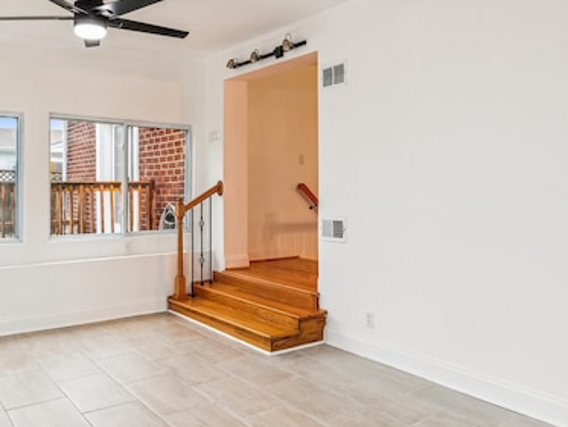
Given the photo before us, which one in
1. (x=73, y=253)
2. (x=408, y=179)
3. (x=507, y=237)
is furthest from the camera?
(x=73, y=253)

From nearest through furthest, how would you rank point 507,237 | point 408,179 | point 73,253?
point 507,237 < point 408,179 < point 73,253

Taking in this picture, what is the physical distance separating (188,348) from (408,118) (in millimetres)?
2660

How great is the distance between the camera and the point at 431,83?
369 cm

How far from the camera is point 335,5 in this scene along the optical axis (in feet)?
14.3

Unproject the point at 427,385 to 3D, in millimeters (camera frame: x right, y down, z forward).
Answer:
(1013, 1212, 3643)

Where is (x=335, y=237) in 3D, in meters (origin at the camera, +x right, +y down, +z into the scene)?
(0.45, 0.21, 4.50)

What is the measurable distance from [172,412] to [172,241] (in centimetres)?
312

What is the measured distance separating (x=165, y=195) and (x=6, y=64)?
84.7 inches

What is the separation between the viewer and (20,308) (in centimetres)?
498

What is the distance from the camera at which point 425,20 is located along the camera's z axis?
372 cm

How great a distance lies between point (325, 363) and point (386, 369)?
1.56 ft

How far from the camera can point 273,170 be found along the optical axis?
6.66 m

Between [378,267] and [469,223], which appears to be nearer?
[469,223]

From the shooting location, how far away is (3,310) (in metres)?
4.90

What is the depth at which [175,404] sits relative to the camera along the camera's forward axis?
3315 millimetres

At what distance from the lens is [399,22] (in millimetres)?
3898

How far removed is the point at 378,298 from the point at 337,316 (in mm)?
528

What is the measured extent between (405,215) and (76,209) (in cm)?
360

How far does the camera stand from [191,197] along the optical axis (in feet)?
20.5

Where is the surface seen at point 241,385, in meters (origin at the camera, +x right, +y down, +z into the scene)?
(-0.30, 1.21, 3.65)

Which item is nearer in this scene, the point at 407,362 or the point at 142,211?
the point at 407,362
